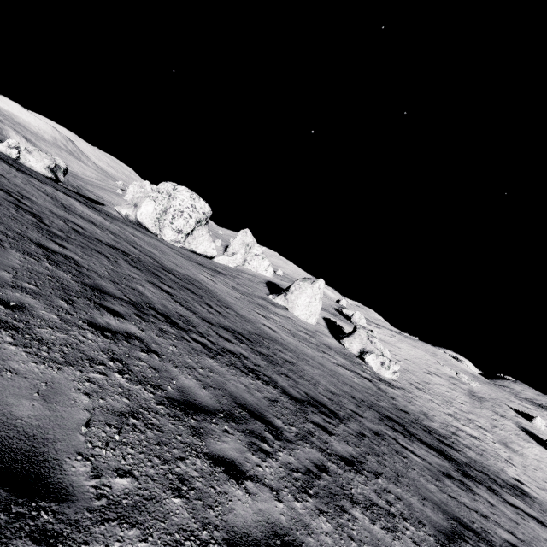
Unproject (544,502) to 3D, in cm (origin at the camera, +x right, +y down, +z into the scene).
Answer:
(1553, 1313, 1565)

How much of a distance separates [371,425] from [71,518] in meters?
10.3

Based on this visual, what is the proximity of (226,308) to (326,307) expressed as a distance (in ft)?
106

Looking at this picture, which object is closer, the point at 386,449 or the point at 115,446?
the point at 115,446

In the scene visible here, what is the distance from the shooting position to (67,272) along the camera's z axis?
657 cm

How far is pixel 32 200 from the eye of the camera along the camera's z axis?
11.9m

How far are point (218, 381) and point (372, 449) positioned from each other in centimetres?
518

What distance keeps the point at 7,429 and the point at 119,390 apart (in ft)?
4.53

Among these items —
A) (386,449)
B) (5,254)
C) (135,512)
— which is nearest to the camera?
(135,512)

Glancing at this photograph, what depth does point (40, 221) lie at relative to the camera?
9422mm

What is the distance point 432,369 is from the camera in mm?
36938

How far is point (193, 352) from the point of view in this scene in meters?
6.55

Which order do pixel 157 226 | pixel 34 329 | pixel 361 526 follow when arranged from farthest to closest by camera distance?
pixel 157 226, pixel 361 526, pixel 34 329

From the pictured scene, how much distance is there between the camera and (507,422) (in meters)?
29.5

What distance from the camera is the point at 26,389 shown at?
287 cm

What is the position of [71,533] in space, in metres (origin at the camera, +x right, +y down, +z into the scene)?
(-1.47, 1.89, 1.98)

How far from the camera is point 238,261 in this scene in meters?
45.0

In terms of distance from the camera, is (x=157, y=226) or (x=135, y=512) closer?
(x=135, y=512)

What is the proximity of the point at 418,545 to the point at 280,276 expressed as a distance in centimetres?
5585

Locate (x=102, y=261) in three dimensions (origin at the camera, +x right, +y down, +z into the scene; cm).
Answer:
(-578, -39, 922)

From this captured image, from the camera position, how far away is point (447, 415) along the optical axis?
23250 mm

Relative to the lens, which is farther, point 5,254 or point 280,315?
point 280,315

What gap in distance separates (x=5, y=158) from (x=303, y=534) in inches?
1221
